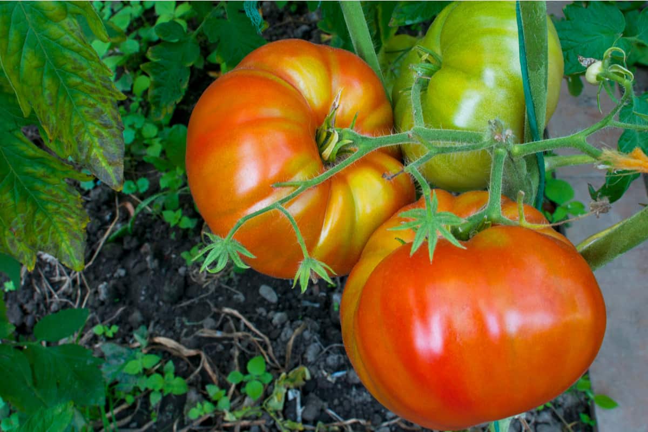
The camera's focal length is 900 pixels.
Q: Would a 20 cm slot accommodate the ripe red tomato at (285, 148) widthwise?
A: yes
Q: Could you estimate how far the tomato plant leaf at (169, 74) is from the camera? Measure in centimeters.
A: 48.5 cm
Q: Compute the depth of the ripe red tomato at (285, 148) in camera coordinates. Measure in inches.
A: 14.2 in
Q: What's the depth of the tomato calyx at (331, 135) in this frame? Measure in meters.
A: 0.368 m
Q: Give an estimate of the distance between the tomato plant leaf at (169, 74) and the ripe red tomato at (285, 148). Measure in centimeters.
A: 14.9 cm
